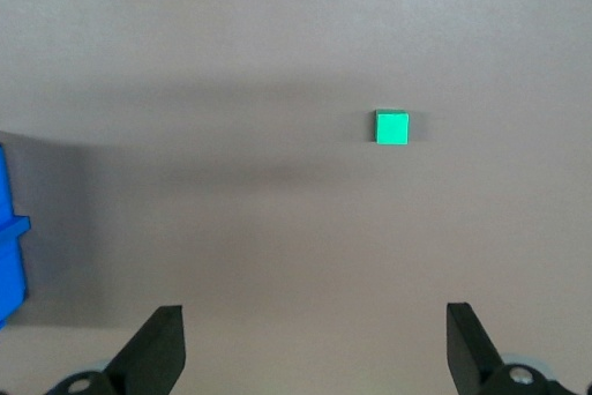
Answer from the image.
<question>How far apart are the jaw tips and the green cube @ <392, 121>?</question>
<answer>14.4 inches</answer>
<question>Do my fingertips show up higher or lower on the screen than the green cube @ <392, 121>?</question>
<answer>lower</answer>
